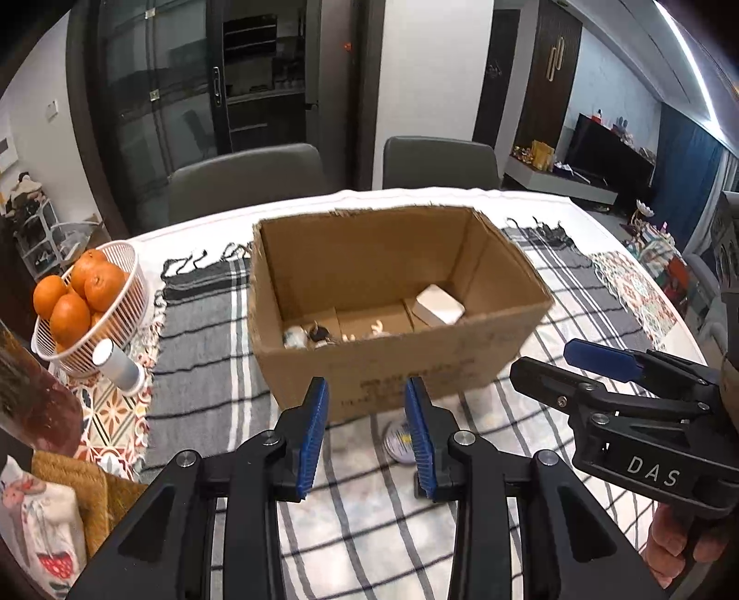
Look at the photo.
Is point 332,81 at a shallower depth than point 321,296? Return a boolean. False
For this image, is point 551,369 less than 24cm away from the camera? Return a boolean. True
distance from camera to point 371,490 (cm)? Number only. 23.2
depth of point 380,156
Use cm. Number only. 133.7
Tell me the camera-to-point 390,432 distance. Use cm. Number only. 25.5
